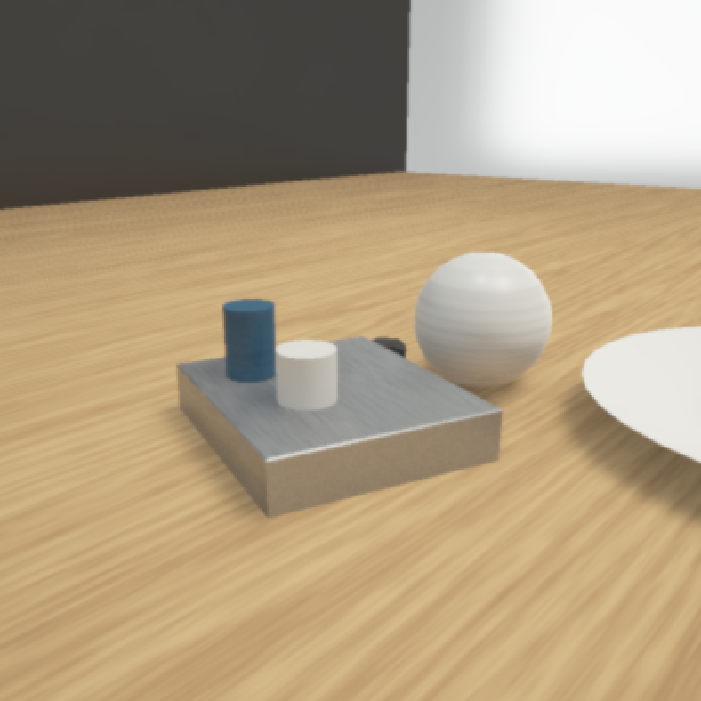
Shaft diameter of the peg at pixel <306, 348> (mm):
21
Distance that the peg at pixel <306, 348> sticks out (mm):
18
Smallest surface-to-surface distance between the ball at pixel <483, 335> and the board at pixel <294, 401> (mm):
12
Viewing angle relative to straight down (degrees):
72
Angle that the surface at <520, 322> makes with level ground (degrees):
78
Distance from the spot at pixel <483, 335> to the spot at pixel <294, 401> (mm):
85
